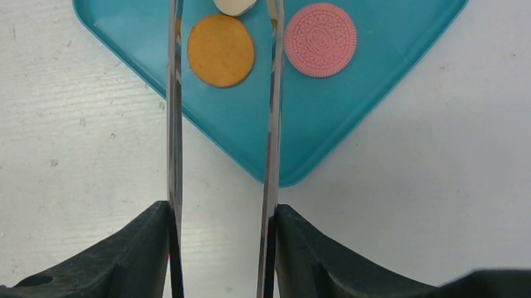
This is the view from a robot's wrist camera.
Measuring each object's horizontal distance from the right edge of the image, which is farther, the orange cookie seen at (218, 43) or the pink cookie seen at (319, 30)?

the orange cookie

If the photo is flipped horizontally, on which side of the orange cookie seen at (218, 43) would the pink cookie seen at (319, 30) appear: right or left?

left

